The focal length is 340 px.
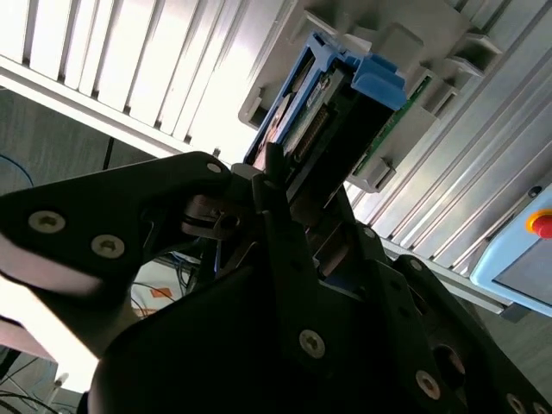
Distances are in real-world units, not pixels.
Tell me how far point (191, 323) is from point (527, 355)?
102.01 inches

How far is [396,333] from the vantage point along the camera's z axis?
7.9 cm

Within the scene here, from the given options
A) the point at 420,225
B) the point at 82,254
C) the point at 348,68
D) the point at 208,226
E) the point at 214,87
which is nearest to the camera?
the point at 82,254

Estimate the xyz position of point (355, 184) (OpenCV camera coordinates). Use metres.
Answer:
(0.106, -0.028, 0.451)

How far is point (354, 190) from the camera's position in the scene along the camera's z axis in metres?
0.464

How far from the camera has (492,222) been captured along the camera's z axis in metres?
0.484

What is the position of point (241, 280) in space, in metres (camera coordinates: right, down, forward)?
(-0.008, 0.018, 0.083)

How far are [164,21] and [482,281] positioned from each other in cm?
53.4

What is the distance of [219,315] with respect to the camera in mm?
72

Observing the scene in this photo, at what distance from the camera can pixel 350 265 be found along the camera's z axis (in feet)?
0.381

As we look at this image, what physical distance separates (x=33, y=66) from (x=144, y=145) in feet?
0.486

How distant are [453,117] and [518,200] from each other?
16.6 centimetres

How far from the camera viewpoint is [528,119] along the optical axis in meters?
0.410

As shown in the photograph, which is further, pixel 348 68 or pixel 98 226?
pixel 348 68

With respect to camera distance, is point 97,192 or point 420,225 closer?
point 97,192

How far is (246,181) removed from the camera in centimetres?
12.2

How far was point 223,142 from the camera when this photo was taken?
1.430 ft
